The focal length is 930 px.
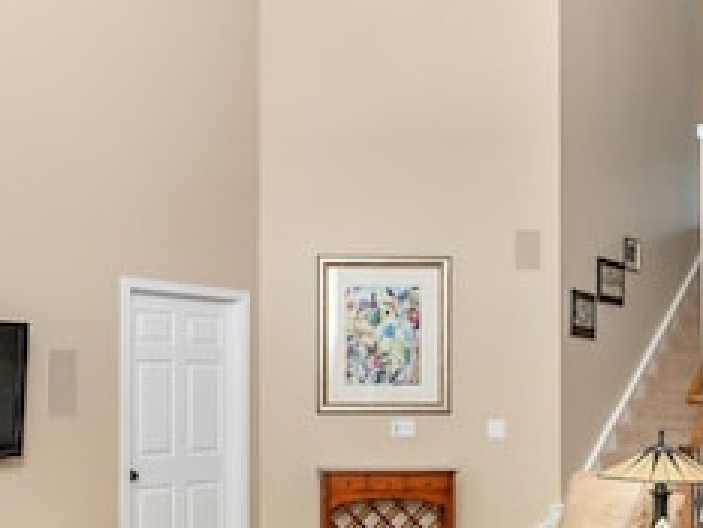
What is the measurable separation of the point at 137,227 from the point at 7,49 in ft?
3.61

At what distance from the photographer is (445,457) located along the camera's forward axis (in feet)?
18.9

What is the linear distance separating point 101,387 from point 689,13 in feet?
19.3

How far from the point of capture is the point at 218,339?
5735 millimetres

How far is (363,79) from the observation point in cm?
612

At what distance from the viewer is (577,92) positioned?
6315 millimetres

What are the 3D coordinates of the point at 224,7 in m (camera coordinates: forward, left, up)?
(5.87, 0.77, 1.50)

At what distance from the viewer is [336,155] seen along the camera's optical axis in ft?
19.8

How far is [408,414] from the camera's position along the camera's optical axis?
5.81 meters

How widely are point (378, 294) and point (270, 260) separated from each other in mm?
712

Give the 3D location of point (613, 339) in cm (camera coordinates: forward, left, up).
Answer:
(650, -181, -54)

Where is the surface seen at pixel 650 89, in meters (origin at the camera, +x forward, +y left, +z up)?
(7.37, -2.23, 1.27)

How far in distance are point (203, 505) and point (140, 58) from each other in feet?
8.50

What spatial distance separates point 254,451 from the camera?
573 centimetres

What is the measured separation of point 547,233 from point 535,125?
2.25 feet

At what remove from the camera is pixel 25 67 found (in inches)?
188

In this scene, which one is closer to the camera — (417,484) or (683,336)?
(417,484)

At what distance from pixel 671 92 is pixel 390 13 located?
2771 mm

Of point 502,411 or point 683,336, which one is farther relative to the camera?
point 683,336

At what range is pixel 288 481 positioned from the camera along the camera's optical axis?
5.72 metres

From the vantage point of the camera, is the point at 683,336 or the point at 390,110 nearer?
the point at 390,110
